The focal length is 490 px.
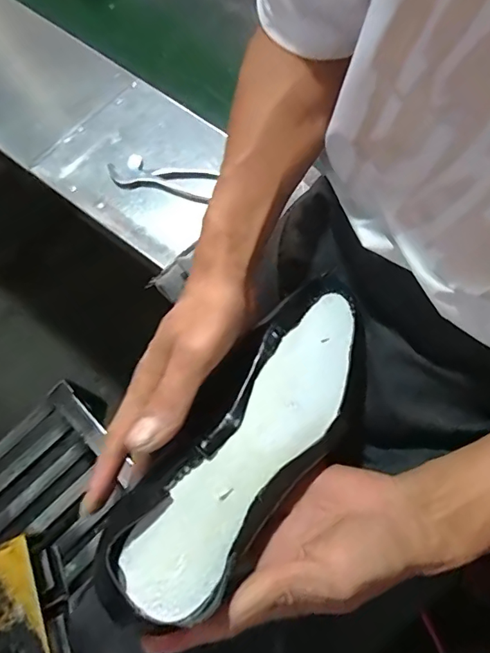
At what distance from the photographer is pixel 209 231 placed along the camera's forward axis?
343 mm

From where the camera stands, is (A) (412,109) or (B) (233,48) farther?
(B) (233,48)

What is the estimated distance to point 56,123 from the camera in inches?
28.75

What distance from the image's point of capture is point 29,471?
1.050 metres

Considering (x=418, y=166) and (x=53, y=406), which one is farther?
(x=53, y=406)

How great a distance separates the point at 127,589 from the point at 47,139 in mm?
641

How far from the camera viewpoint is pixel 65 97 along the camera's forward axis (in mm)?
753

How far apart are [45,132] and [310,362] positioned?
1.929ft

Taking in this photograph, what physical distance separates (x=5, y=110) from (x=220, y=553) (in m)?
0.722

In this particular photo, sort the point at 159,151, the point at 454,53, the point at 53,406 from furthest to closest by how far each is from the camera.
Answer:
the point at 53,406 > the point at 159,151 > the point at 454,53

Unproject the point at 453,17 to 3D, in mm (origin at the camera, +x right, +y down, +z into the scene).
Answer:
(103, -154, 219)

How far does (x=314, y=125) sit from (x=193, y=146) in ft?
1.259

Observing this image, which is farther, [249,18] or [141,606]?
[249,18]

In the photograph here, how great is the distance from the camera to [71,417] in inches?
41.80

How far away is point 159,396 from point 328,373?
13.3 centimetres

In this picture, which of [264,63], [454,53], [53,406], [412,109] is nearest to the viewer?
[454,53]

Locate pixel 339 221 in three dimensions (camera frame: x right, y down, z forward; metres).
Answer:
(0.088, -0.099, 0.437)

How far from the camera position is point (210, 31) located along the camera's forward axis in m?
0.863

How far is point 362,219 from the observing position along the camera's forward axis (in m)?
0.372

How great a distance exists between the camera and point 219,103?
0.815 m

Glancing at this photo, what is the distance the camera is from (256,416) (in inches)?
13.52

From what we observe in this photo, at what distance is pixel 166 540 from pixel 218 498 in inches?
1.49

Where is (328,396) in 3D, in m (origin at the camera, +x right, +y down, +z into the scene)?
(0.063, 0.050, 0.364)
